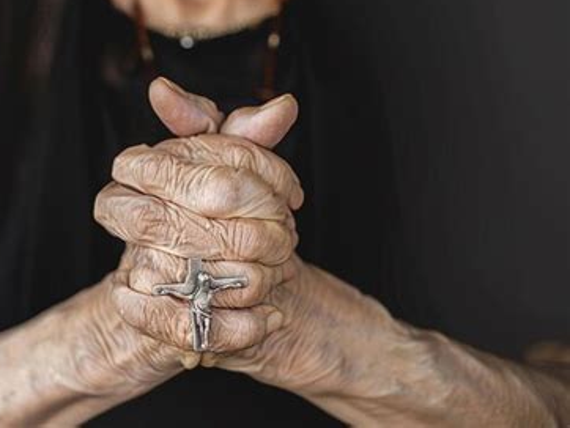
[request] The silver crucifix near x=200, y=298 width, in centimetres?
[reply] 4.0cm
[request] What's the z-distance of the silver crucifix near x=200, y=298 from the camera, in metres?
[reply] 0.663m
